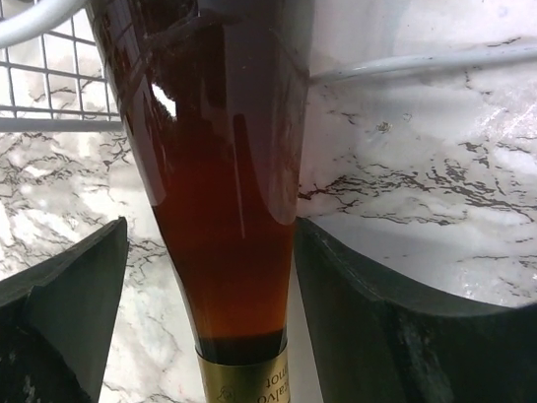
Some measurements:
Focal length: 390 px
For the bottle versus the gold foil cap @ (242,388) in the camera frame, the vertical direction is up.
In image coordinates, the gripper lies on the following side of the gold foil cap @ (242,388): left.
